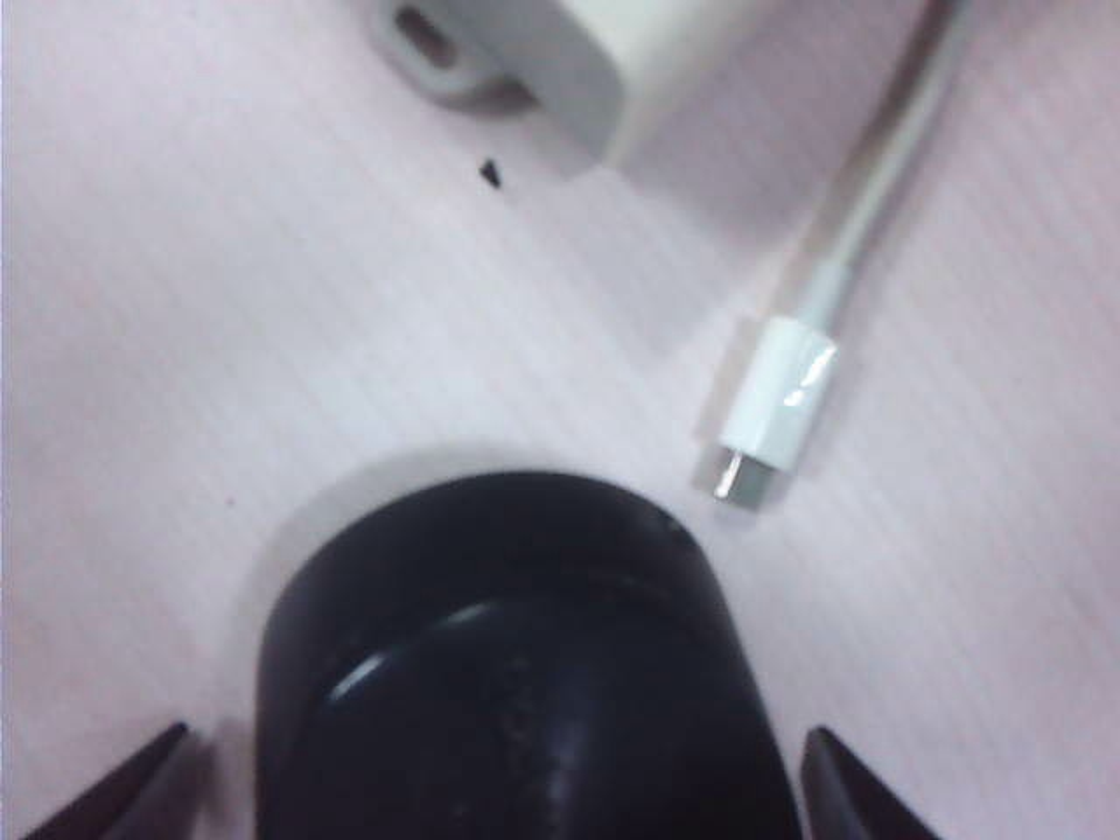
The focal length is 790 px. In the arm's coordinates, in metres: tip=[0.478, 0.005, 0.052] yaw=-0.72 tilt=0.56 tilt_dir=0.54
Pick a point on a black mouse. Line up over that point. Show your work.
Black mouse: at (508, 657)
Going straight down, the gripper lands at: (497, 740)
Offset right in the image ≈ 0.000 m
Offset up in the image ≈ 0.014 m
Image right, in the arm's axes = (cos(yaw), sin(yaw)) = (cos(-0.72), sin(-0.72)) = (0.752, -0.659)
Image up, in the arm's axes = (-sin(yaw), cos(yaw)) = (0.659, 0.752)
Move = offset right × image right + offset up × image up = 0.000 × (0.752, -0.659) + 0.014 × (0.659, 0.752) = (0.009, 0.011) m
New position = tip + move = (0.478, 0.005) + (0.009, 0.011) = (0.487, 0.016) m
Distance to move = √(0.009² + 0.011²) = 0.014 m
Lined up before the move (within 0.02 m)? 0.014 < 0.02, so yes
